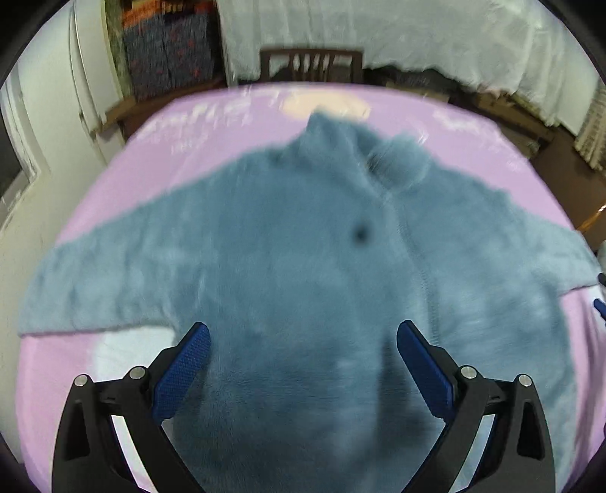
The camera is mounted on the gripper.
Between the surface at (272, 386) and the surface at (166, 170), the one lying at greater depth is the surface at (166, 170).
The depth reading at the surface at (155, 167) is 24.4 cm.
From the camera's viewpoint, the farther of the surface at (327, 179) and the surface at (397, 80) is the surface at (397, 80).
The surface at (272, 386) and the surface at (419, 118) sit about 45.4 cm from each other.
